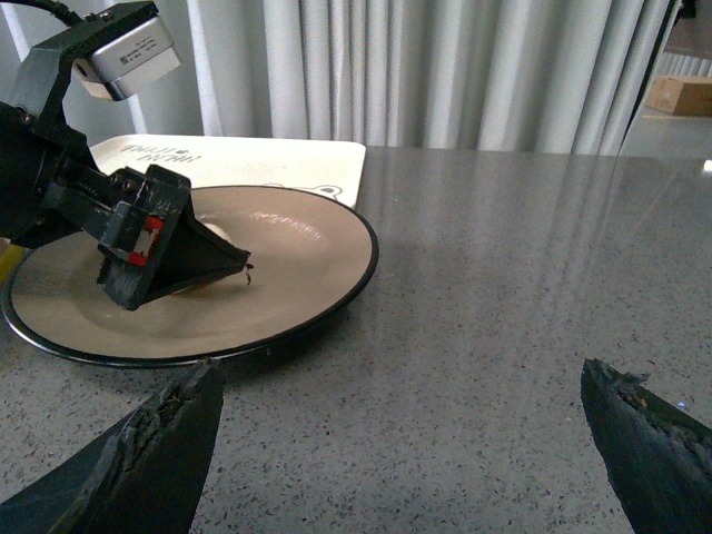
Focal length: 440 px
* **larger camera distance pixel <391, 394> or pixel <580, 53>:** pixel <580, 53>
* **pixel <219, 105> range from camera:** 26.8 inches
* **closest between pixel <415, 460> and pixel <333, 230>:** pixel <415, 460>
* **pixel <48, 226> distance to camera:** 9.0 inches
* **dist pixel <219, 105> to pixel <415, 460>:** 24.9 inches
